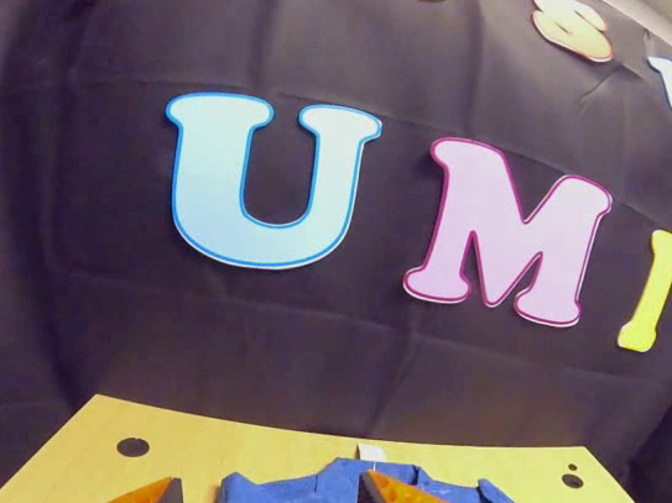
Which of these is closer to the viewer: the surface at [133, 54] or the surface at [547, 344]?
The surface at [133, 54].

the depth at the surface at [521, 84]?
About 585 mm.

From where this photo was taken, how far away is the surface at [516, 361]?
About 671 mm.

